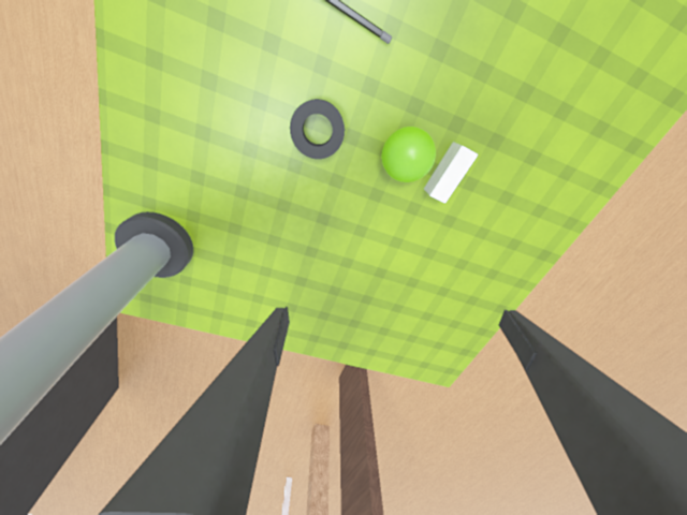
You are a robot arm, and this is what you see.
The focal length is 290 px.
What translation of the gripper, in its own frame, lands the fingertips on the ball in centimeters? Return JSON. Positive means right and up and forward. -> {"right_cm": 4.0, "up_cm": 2.0, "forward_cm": 20.8}
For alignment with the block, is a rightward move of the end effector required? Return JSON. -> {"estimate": true}
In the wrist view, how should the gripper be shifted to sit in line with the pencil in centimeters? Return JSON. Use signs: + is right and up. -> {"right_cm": -0.9, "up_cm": 13.1}
